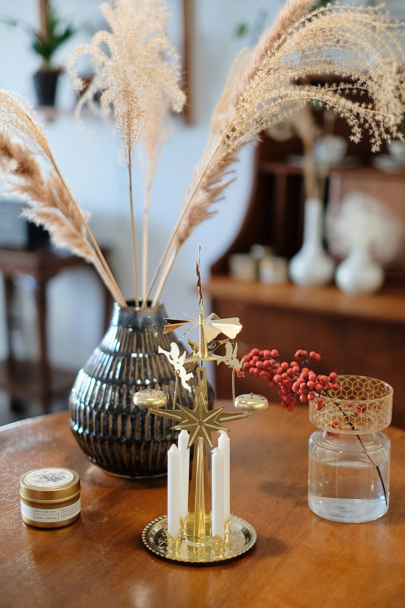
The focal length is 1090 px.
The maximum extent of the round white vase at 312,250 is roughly eighteen centimetres.
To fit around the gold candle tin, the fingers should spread seven centimetres.
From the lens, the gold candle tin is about one hundred eighteen centimetres away.
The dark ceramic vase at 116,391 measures seventeen centimetres across.
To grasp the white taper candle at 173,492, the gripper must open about one centimetre.
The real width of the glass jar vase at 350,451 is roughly nine centimetres.
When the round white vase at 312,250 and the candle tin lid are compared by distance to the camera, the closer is the candle tin lid.
